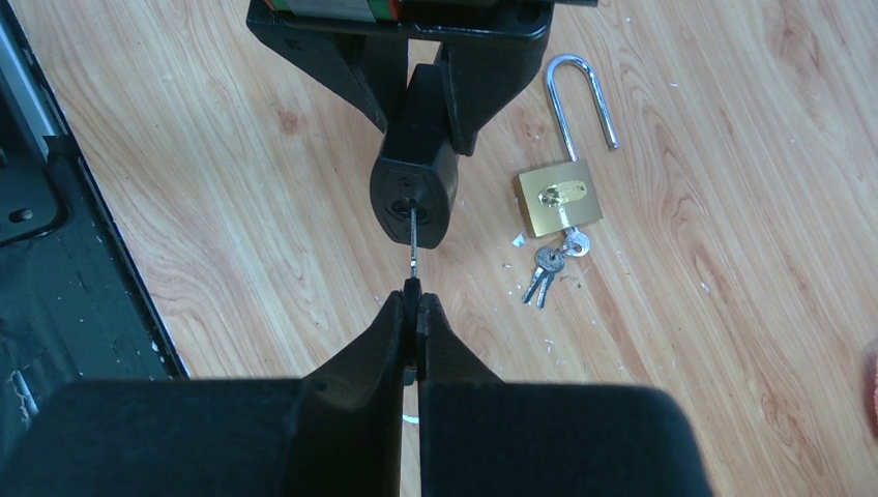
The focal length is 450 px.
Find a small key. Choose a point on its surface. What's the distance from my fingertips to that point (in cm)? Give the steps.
Where the fingertips would meet: at (417, 304), depth ≈ 14.9 cm
Small key: at (550, 258), depth ≈ 31.6 cm
Forward = object depth - fingertip depth = 31.6 - 14.9 = 16.7 cm
Right of the fingertips ≈ 8.8 cm
Down from the fingertips ≈ -1.1 cm
Distance = √(forward² + right² + down²) = √(16.7² + 8.8² + (-1.1)²) = 18.9 cm
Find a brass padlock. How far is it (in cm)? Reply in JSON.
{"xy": [556, 186], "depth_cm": 30.7}
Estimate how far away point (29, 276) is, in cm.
24.2
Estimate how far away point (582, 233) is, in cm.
31.7
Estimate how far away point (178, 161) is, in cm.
26.8
